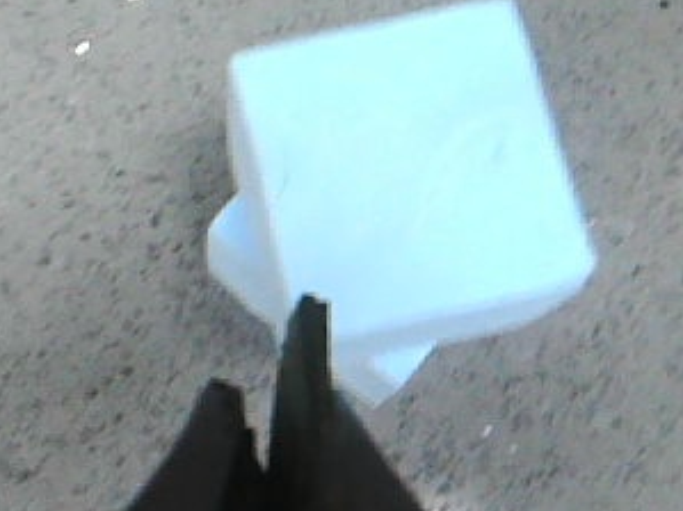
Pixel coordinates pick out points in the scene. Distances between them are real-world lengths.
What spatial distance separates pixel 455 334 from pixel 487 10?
64mm

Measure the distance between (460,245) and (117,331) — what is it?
13.9 centimetres

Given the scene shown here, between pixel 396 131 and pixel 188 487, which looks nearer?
pixel 188 487

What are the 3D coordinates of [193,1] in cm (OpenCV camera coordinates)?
(-4.5, -7.8, 33.8)

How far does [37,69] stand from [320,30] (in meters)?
0.086

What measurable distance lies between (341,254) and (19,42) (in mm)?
169

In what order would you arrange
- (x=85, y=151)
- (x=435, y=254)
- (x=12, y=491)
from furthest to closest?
(x=85, y=151)
(x=12, y=491)
(x=435, y=254)

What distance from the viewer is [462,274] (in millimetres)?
207

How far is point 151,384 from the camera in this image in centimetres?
31.3

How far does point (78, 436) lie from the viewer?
1.012ft

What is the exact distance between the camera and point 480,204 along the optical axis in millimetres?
210

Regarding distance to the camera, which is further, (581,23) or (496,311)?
(581,23)

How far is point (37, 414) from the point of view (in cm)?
30.8

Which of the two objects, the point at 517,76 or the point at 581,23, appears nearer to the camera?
the point at 517,76

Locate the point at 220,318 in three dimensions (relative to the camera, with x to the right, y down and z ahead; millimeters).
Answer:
(-35, 18, 319)

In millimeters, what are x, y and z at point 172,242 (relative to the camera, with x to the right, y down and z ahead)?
(-49, -4, 322)

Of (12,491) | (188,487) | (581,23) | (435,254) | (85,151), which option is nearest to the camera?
(188,487)

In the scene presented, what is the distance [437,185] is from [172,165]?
5.31 inches

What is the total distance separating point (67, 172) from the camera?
0.323 metres

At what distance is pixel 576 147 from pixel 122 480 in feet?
0.539

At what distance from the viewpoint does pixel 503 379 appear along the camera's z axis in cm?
32.2

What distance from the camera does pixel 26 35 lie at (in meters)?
0.330

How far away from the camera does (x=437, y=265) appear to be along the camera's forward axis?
8.15 inches
